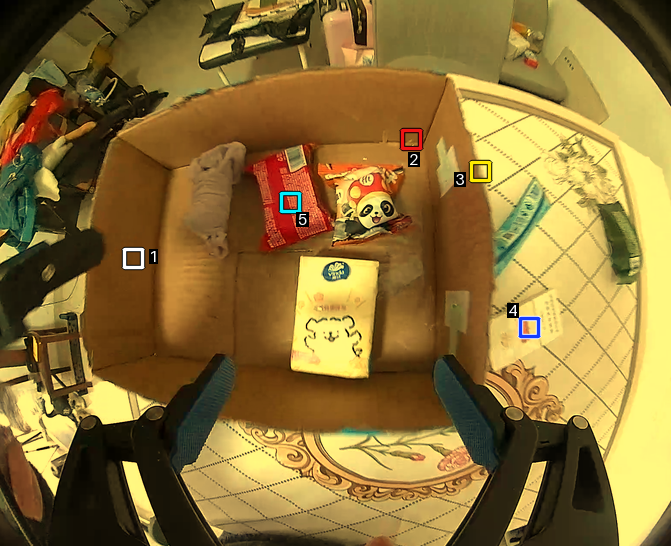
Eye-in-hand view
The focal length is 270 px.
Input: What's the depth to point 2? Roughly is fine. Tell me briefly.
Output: Maybe 246 mm.
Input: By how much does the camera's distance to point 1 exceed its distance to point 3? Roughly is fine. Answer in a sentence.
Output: I'd say 96 mm.
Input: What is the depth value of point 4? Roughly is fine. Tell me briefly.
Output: Around 229 mm.
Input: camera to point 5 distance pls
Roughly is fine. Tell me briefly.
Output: Maybe 231 mm.
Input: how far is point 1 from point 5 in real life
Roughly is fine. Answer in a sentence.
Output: They're about 192 mm apart.
